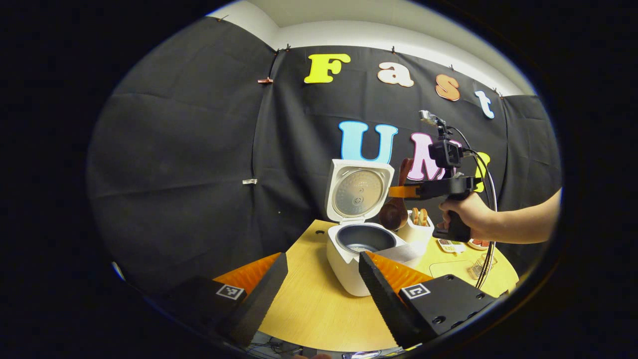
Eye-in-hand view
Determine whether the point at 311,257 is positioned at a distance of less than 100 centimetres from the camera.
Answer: Yes.
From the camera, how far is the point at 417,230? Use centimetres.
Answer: 53.5 centimetres.
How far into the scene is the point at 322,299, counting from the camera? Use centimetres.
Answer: 32.9 centimetres.
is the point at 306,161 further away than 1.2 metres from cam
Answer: No.
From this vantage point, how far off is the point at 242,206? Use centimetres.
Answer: 85.2 centimetres.
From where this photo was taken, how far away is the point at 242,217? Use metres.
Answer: 0.857 metres.
